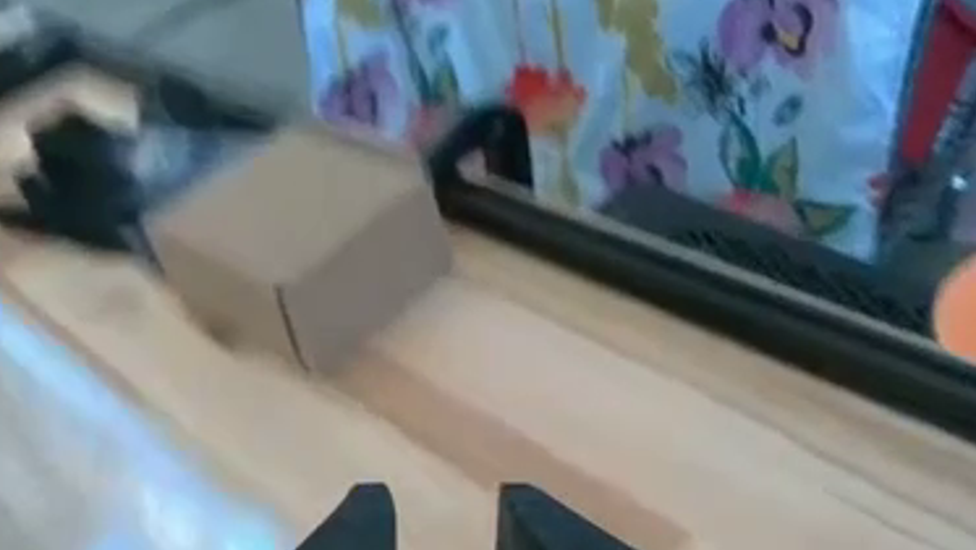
(1) Estimate the camera's range to the cardboard box at (304, 247). Roughly is fine.
Solution: About 39cm.
(2) Confirm or deny: the cardboard box at (304, 247) is wider than 11cm.
Solution: yes
